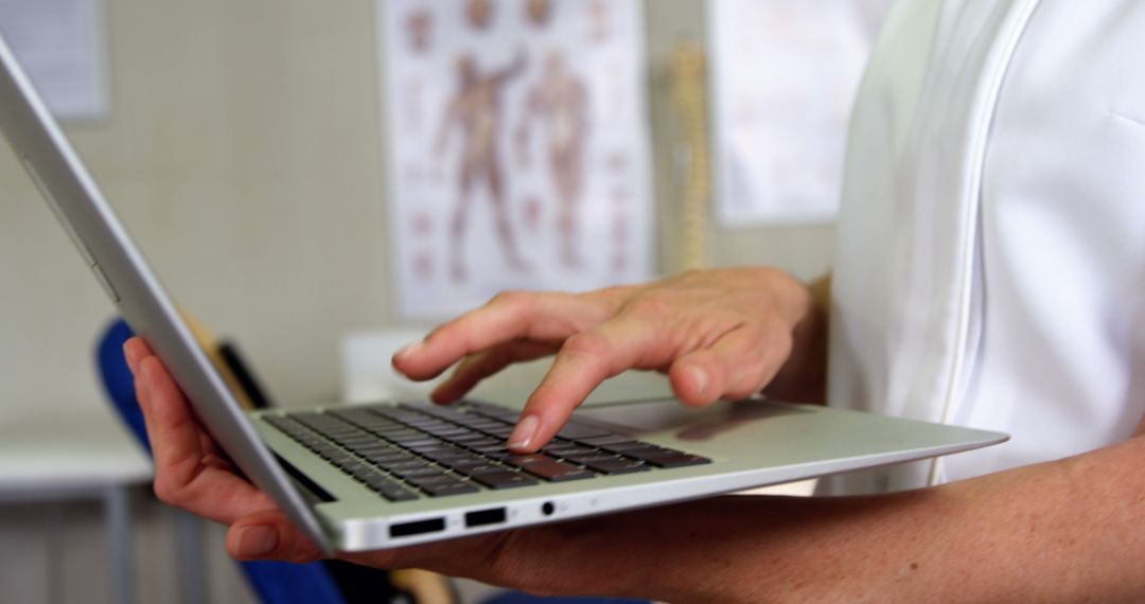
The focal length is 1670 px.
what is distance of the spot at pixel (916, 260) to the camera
From the viewpoint of this photo, the spot at pixel (916, 260) is 66.2 cm away.
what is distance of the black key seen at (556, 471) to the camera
From the viewpoint of this photo, the black key seen at (556, 471) is 50.0 cm away.
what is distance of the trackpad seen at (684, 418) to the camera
From the viewpoint of this photo, the trackpad seen at (684, 418) is 63.8 cm away.
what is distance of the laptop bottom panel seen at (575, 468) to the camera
From the viewpoint of this photo, the laptop bottom panel seen at (575, 468) is 50.2 cm away.
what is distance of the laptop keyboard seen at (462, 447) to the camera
From the viewpoint of this photo, the laptop keyboard seen at (462, 447) is 56.6 cm away.
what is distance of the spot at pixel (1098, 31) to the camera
From the viewpoint of this photo, the spot at pixel (1098, 31) is 60.3 cm away.
